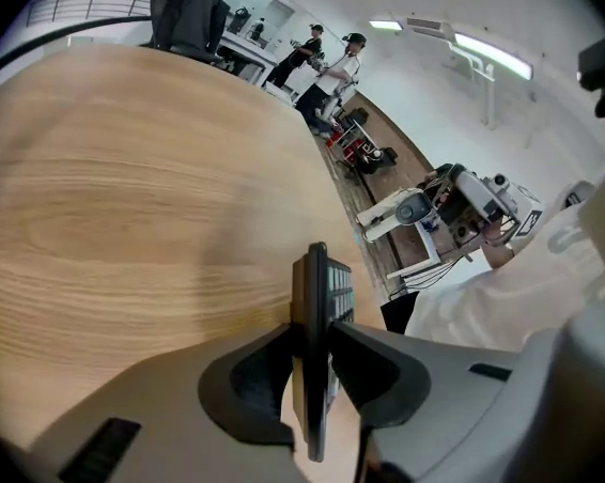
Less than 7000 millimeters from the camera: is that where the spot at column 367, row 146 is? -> Yes
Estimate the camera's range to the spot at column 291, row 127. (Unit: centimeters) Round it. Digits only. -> 39
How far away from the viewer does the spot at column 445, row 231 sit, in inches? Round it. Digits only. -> 85
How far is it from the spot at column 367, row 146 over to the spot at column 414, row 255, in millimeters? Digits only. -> 2541
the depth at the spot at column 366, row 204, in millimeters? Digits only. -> 2905
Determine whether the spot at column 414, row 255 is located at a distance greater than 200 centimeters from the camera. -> Yes
